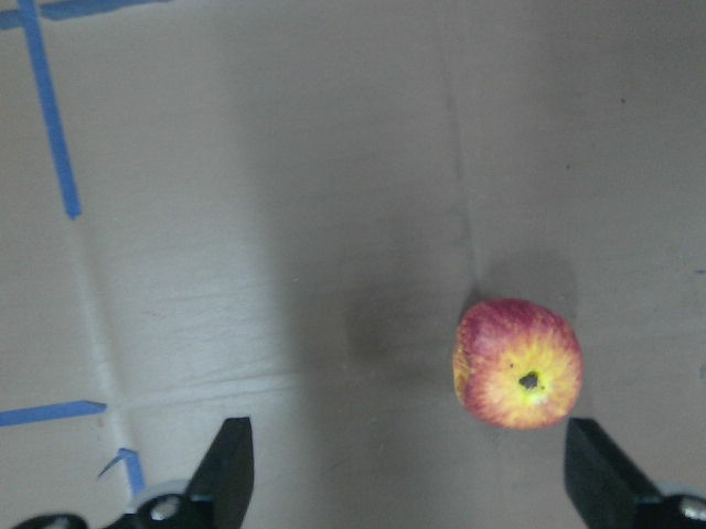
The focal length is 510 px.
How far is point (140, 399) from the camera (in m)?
0.319
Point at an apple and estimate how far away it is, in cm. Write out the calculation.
Location: (519, 358)
Endpoints: (517, 299), (517, 428)
Size in the image = 428 - 299 = 129 px
Real size ≈ 6.5 cm
Distance = focal length × real size / size in the image = 510 × 6.5 / 129 = 25.7 cm
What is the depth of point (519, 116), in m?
0.295
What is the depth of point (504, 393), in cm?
25.3
